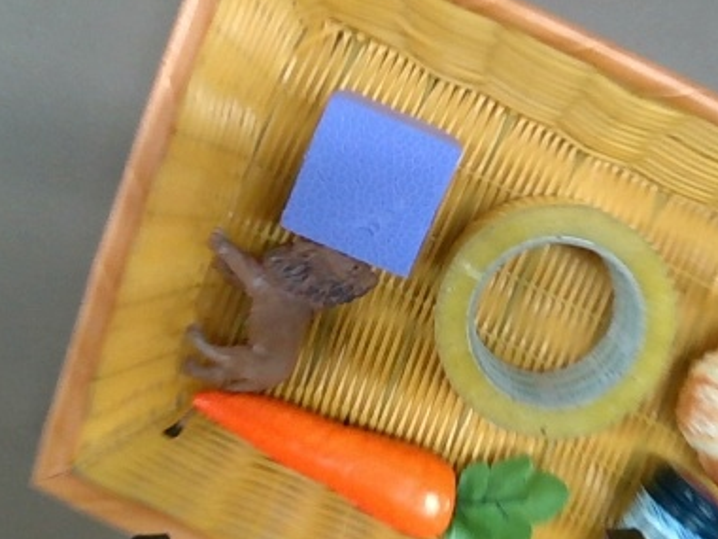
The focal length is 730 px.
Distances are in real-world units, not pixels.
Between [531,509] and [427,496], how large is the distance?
2.03 inches

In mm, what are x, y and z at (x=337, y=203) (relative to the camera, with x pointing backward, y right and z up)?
(-310, -8, 28)

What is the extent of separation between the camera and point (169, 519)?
349 millimetres

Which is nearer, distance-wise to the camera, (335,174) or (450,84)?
(335,174)

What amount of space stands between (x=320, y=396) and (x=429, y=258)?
0.306 feet

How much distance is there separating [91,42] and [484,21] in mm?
196

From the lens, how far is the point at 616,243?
316mm

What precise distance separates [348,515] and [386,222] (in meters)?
0.17

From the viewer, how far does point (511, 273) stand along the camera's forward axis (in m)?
0.37

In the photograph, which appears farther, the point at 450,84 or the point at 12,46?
the point at 12,46

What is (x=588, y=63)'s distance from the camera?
29.5cm

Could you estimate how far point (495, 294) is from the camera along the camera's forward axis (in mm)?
375

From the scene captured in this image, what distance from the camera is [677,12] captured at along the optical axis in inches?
13.54

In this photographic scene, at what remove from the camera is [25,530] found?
1.358 feet

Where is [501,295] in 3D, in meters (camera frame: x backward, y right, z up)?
(-0.374, 0.075, -0.014)

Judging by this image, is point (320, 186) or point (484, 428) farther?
point (484, 428)

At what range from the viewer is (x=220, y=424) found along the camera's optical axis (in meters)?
0.40

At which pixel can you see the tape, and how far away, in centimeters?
(558, 316), 37.3 centimeters
